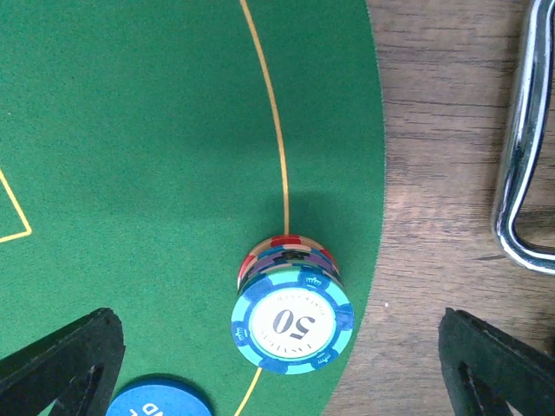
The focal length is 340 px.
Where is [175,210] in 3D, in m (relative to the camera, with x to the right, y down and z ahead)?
(-0.037, 0.001, 0.125)

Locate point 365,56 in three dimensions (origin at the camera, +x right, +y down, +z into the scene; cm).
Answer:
(3.0, -5.0, 11.1)

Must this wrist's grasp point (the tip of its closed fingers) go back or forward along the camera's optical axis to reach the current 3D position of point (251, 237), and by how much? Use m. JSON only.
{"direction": "forward", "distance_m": 0.034}

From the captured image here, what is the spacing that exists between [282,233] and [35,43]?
0.339 ft

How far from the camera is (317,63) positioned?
0.366 feet

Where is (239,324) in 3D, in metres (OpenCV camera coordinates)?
(-0.012, 0.038, 0.109)

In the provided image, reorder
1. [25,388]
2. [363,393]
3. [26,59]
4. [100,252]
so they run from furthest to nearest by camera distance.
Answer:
[363,393], [100,252], [26,59], [25,388]

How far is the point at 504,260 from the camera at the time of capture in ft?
0.452

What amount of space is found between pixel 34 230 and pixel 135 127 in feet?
0.186

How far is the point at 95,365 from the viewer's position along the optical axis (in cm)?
8.2

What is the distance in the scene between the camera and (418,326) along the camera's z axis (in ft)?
0.480

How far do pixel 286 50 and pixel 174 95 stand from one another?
4.0 centimetres

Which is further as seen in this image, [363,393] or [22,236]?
[363,393]

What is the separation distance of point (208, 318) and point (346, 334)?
59mm

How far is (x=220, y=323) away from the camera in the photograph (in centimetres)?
14.0

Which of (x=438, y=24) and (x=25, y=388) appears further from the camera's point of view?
(x=438, y=24)

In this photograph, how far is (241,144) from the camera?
0.119 meters

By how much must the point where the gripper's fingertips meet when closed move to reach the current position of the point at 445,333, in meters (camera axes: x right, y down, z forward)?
(0.045, 0.000, -0.004)

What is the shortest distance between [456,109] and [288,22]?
0.066 meters

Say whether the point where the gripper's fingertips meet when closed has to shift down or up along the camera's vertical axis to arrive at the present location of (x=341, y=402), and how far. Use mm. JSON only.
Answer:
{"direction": "down", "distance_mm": 57}

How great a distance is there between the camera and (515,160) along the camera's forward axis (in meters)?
0.116

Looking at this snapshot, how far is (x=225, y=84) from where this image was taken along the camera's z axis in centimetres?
11.3

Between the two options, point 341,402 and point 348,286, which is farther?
point 341,402

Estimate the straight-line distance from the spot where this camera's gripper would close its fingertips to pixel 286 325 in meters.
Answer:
0.014

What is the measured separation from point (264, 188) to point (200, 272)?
0.139 feet

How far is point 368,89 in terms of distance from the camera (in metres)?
0.115

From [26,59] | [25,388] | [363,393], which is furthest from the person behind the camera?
[363,393]
